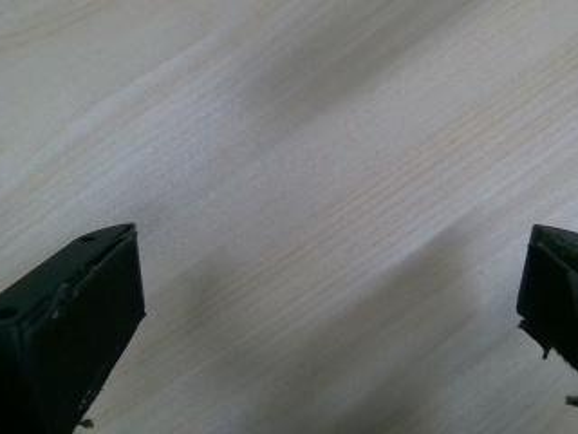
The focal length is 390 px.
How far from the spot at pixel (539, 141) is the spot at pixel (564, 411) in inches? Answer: 3.1
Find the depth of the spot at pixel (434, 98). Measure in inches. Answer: 4.8
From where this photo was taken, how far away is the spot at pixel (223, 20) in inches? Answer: 5.0
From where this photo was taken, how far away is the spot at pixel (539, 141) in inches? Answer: 4.6
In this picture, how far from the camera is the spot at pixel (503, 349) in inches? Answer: 4.4
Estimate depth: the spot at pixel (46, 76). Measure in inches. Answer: 5.0
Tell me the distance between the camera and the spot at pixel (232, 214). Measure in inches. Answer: 4.7
